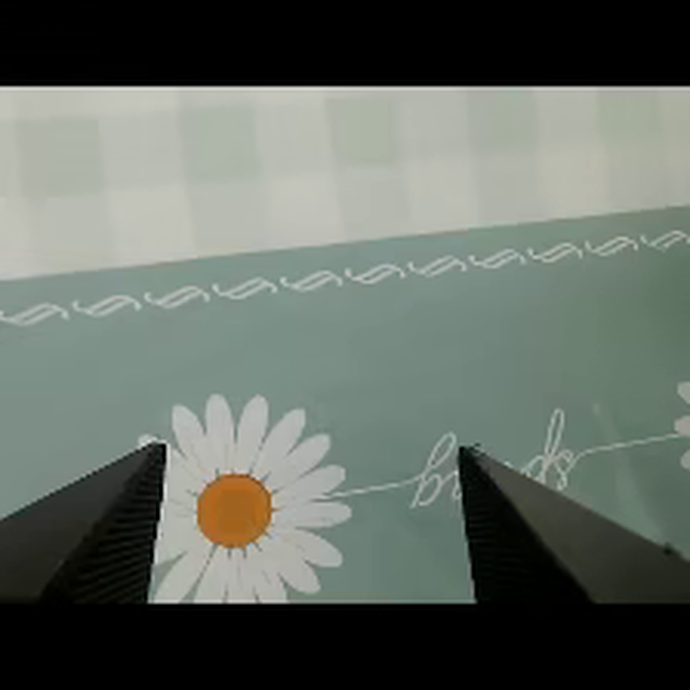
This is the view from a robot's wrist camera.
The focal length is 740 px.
(1) Distance of the spot at pixel (63, 232) from the lens (centimetres)? Just the number.
Solution: 37
(2) Depth estimate for the spot at pixel (266, 383), please. (Unit: centimetres) Just the number.
Solution: 38
(3) Need depth of the spot at pixel (395, 331) from the camera. (Unit: centimetres) Just the number.
Solution: 40
(4) I want to know how far the spot at pixel (121, 417) is from the spot at pixel (118, 211). (Unit: centimetres) Just the number.
Solution: 10
